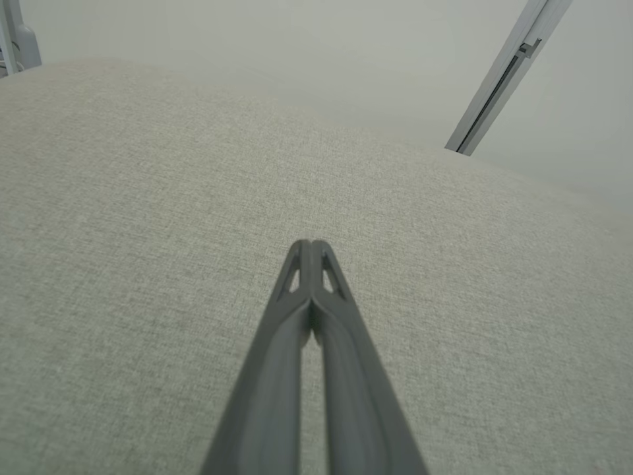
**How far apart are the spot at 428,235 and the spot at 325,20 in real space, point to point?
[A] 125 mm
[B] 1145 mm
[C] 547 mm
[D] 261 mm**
C

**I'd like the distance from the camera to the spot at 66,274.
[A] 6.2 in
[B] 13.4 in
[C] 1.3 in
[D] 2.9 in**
A

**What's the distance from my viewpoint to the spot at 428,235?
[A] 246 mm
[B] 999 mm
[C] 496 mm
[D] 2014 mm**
A

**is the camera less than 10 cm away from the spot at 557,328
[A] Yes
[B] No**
B

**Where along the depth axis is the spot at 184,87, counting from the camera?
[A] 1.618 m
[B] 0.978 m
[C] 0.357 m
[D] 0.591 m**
C

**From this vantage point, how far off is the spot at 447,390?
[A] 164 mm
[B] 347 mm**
A

